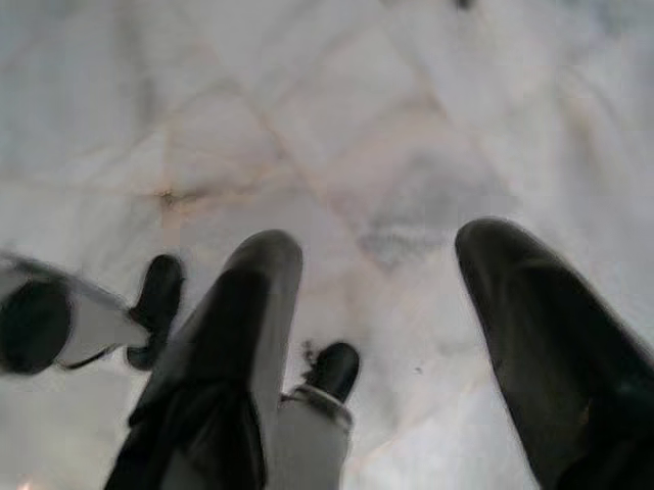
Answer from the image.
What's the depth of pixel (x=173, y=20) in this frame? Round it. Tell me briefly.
Approximately 81 cm.
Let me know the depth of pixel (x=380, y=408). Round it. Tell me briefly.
I'd estimate 65 cm.
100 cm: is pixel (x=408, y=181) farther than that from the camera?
No.
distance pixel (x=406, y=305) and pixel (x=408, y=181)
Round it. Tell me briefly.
20 cm or so.
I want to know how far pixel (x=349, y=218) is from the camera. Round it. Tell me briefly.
Close to 68 cm.
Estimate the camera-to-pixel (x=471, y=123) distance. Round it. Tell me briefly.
Its depth is about 67 cm.
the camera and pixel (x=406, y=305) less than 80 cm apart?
Yes.
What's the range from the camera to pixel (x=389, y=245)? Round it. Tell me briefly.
That's 67 cm.
